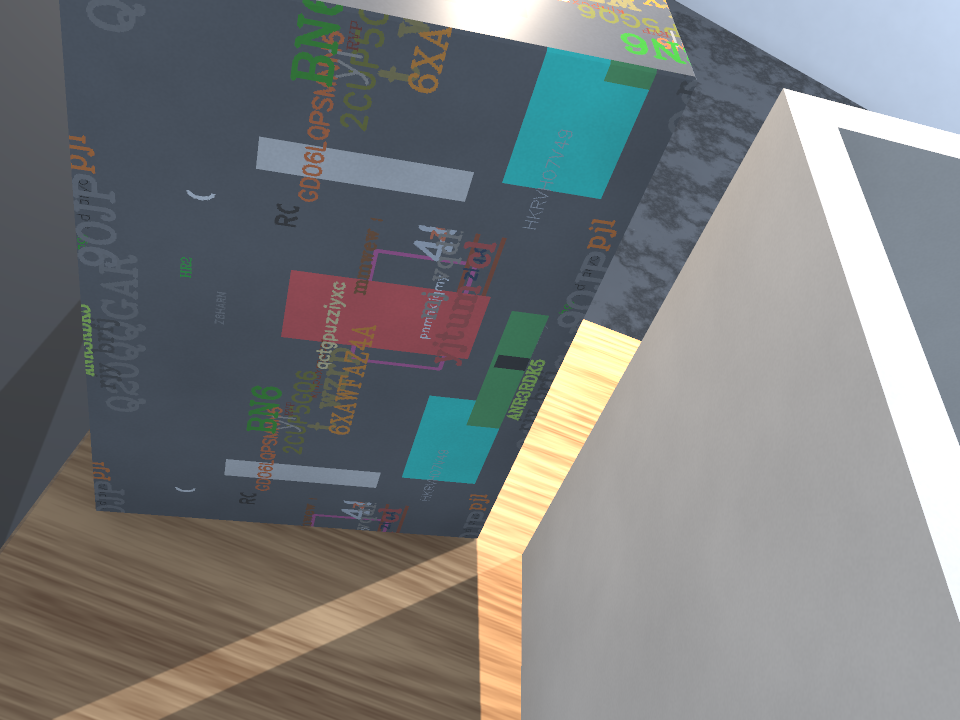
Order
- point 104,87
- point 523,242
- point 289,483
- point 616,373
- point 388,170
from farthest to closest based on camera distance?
point 616,373, point 289,483, point 523,242, point 388,170, point 104,87

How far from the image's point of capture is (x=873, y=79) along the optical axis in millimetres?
2610

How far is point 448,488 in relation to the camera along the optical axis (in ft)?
1.162

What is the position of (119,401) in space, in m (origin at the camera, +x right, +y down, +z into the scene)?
(-0.115, 0.013, 0.304)

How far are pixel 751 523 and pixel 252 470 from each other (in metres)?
0.195

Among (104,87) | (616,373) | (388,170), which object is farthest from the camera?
(616,373)

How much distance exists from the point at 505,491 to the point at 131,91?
23.5cm

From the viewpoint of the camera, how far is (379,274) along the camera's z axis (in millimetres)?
270

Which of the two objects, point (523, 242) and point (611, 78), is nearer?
point (611, 78)

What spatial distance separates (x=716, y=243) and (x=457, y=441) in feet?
0.407

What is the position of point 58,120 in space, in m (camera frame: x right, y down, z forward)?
(-0.176, -0.100, 0.398)

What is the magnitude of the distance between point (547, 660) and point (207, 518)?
0.137 metres

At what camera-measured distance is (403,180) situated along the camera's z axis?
24.6 centimetres

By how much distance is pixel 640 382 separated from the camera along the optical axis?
11.22 inches

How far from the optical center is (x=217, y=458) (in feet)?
1.084

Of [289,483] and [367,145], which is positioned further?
[289,483]

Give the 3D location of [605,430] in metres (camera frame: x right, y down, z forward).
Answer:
(0.041, 0.023, 0.309)

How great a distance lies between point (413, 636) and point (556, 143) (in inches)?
7.68

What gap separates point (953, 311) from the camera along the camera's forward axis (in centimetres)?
26.2

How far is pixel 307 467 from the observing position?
1.109 ft

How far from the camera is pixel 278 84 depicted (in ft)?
0.730
